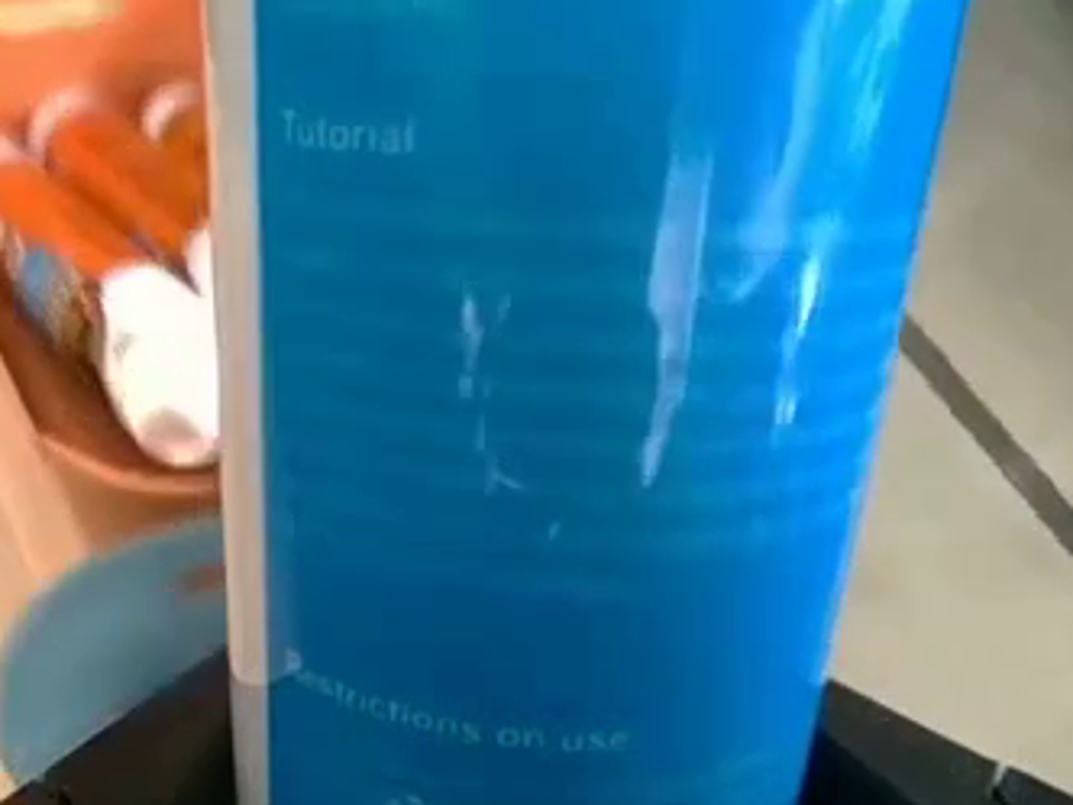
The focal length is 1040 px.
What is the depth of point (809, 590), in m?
0.068
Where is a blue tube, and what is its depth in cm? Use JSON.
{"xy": [580, 124], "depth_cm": 5.4}
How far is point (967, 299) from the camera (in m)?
1.771
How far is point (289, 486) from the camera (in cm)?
6.7
